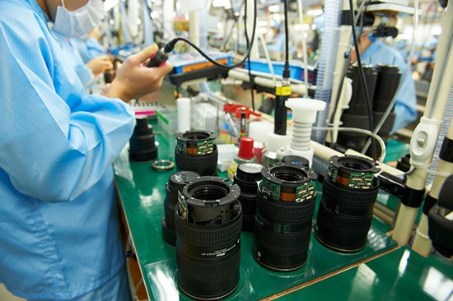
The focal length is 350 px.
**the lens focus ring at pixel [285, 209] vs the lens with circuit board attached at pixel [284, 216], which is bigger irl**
In real life, the lens with circuit board attached.

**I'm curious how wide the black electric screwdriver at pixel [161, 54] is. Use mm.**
Close to 26 millimetres.

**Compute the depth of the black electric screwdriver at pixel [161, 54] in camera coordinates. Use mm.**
About 709 millimetres.

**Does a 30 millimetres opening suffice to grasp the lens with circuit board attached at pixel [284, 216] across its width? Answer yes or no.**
no

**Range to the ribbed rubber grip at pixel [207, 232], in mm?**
It's about 430 millimetres away.

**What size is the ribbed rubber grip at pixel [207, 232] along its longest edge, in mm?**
I'd say 79 millimetres.

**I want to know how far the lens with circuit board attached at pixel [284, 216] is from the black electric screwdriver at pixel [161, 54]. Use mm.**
Estimated: 420 millimetres.

